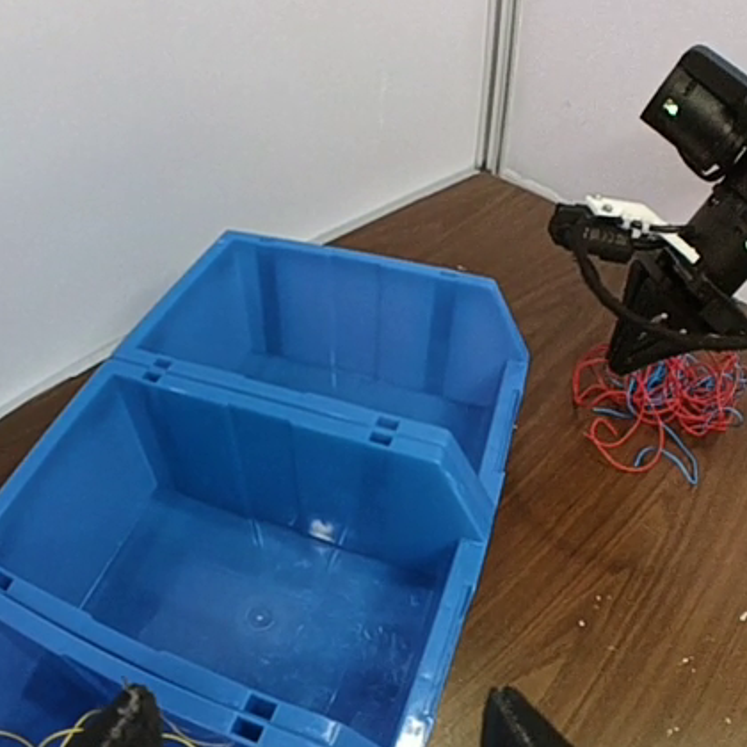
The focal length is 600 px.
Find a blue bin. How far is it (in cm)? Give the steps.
Position in the image: (367, 338)
Edge pixels: (187, 275), (520, 400)
Size in pixels = √((520 − 187)² + (400 − 275)²) = 356 px
Physical size ≈ 24.1 cm
Depth = focal length × physical size / size in pixels = 600 × 24.1 / 356 = 40.6 cm
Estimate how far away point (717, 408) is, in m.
0.427
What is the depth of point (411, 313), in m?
0.416
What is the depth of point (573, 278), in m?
0.570
